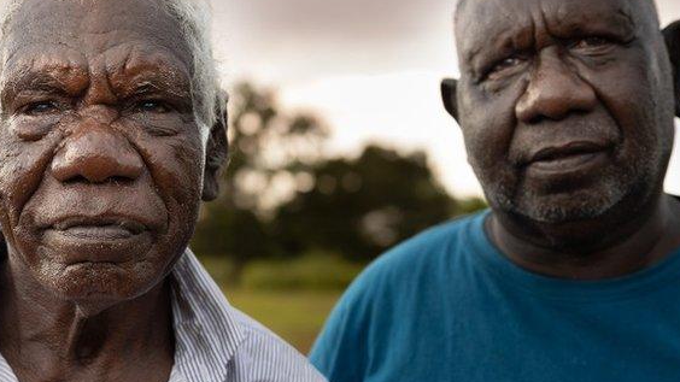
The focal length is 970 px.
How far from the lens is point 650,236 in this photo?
2.88m

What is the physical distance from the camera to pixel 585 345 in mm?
2748

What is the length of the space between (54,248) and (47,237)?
0.03 m

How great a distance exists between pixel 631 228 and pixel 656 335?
323 mm

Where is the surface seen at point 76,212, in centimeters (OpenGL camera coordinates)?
(-57, -5, -207)

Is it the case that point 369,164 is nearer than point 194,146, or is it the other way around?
point 194,146

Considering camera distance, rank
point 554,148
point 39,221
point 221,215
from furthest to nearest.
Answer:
point 221,215
point 554,148
point 39,221

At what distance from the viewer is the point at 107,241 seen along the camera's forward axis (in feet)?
6.82

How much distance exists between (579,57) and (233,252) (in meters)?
19.4

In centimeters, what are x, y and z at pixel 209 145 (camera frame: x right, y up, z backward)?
(-32, 11, -240)

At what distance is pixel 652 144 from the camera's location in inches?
108

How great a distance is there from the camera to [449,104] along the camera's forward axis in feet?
10.4

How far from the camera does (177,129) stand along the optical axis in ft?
7.17

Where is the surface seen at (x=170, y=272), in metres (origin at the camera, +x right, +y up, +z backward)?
(-0.43, -0.21, -2.47)

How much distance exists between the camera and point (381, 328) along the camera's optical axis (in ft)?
9.91

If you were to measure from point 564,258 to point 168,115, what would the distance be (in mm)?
1325

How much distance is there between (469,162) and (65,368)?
4.29ft

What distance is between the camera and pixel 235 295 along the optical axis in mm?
19645

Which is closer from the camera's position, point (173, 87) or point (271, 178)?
point (173, 87)

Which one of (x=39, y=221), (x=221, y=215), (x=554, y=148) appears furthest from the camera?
(x=221, y=215)

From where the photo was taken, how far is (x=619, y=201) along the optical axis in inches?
107

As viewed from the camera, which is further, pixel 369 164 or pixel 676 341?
pixel 369 164

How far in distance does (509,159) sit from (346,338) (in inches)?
31.0
